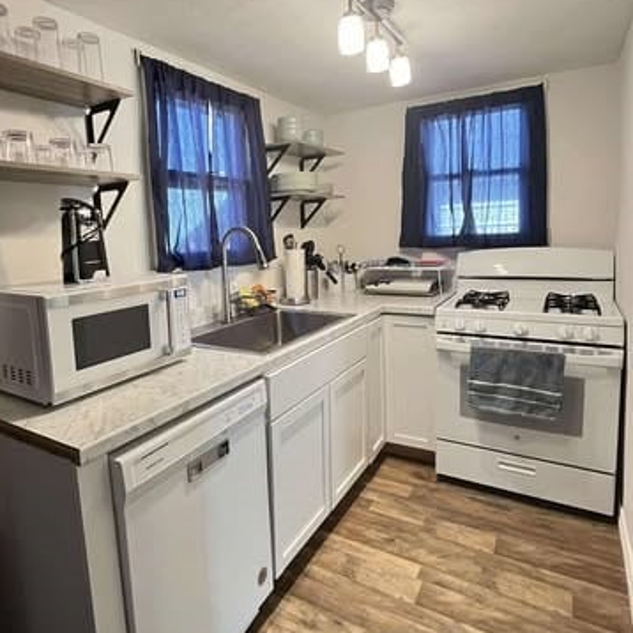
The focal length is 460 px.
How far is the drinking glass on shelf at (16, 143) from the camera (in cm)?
147.8
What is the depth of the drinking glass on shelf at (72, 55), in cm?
169.9
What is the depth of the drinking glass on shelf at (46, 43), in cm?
161.8
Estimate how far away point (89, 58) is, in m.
1.77
